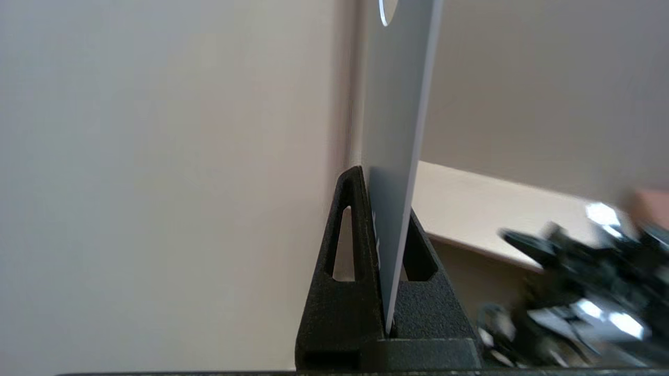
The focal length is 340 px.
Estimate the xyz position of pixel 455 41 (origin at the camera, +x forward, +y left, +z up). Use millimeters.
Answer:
(1051, -377, 470)

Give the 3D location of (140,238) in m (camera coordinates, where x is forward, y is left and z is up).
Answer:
(0.424, 0.243, -0.058)

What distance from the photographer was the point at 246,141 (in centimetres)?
56.6

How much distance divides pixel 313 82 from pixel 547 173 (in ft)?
2.852

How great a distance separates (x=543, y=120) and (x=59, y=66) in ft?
3.857

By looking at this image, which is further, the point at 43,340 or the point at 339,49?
the point at 339,49

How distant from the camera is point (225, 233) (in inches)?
22.62

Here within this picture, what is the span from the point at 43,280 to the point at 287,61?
473mm

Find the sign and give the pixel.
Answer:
(397, 105)

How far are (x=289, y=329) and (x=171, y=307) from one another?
1.692ft

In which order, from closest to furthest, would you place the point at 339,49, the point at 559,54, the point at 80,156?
the point at 80,156, the point at 339,49, the point at 559,54

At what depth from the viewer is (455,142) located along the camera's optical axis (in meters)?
1.192

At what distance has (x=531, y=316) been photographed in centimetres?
51.2

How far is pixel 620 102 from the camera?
954 millimetres

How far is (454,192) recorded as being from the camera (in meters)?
1.112

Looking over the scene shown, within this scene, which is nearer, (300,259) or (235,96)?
(235,96)

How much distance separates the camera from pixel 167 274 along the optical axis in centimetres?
48.1

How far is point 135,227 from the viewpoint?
412 millimetres
